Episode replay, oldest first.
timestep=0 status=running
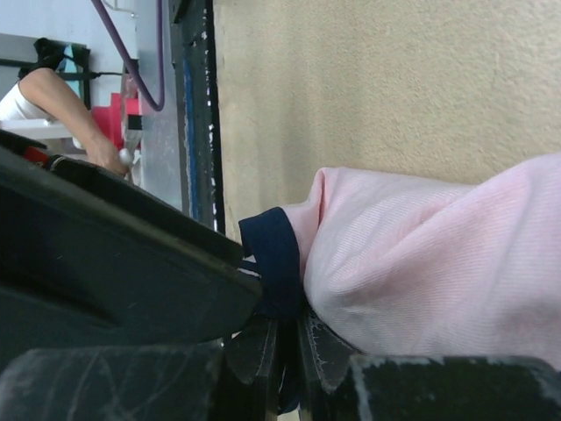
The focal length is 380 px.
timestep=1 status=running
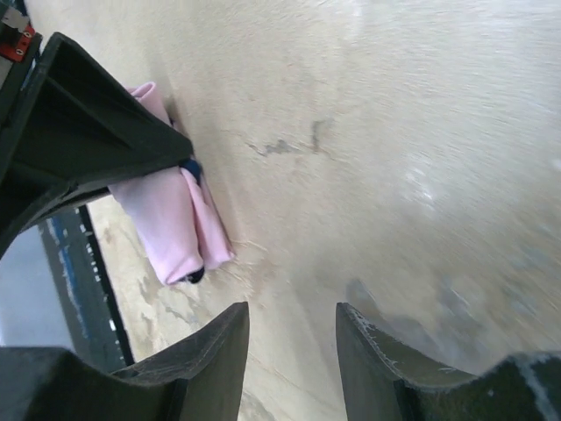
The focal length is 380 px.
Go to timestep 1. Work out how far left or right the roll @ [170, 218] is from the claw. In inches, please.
Left by 2.3 inches
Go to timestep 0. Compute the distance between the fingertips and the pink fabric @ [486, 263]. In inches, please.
3.4 inches
